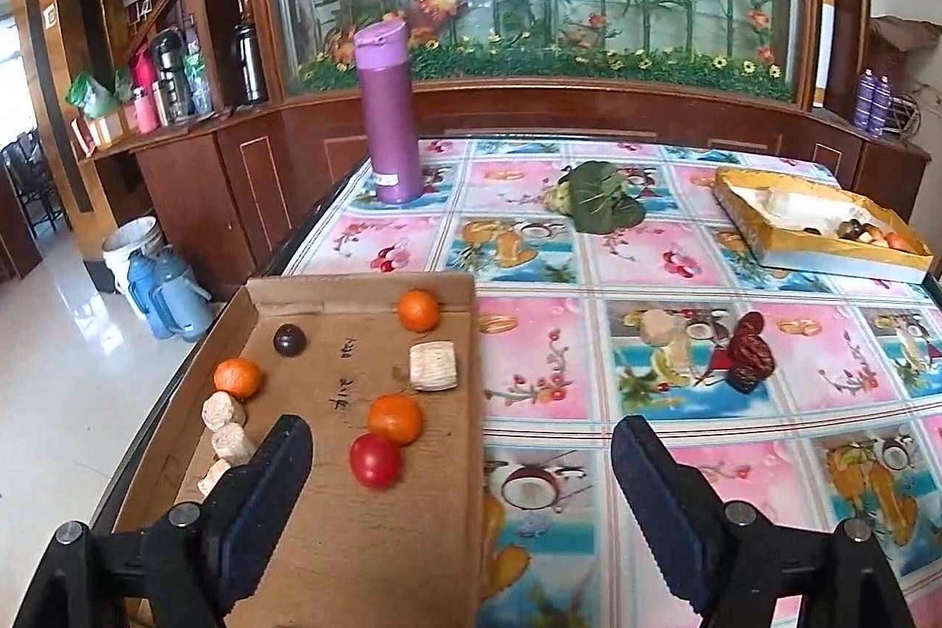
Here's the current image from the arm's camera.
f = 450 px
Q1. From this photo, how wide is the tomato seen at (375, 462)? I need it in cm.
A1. 3.1 cm

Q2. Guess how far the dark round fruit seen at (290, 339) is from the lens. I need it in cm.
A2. 32.9 cm

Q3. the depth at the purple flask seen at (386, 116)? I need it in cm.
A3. 48.7 cm

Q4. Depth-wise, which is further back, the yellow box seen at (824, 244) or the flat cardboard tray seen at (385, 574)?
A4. The yellow box

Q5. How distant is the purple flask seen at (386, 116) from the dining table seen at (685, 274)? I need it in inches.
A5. 14.4 in

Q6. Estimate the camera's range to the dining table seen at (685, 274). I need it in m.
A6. 0.395 m

